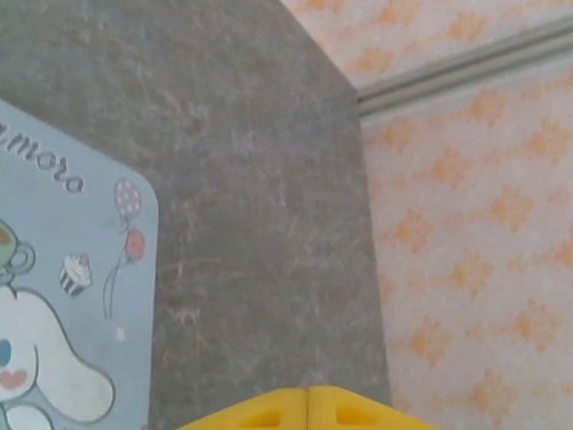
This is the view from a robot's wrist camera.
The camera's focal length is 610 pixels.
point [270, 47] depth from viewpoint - 23.7 inches
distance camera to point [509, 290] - 27.5 inches
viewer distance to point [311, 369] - 20.4 inches
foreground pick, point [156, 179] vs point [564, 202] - point [156, 179]
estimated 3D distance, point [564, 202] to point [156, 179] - 20.1 inches
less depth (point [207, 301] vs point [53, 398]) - point [53, 398]
